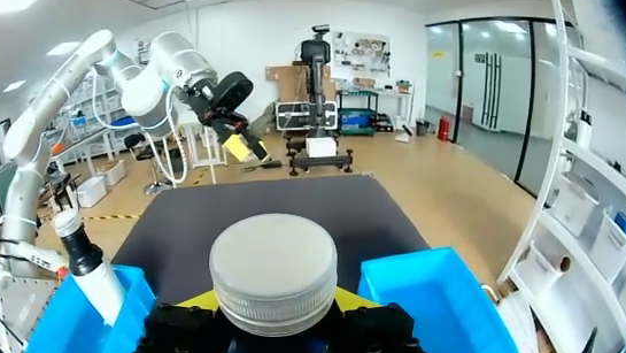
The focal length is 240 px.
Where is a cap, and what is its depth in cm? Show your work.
Position in the image: (275, 266)
Edges: (210, 275), (337, 275)
Apparent size = 337 - 210 = 127 px
True size ≈ 4.2 cm
Distance = focal length · true size / apparent size = 240 · 4.2 / 127 = 7.9 cm
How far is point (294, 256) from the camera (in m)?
0.079
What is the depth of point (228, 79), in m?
0.383
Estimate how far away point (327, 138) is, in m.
2.496
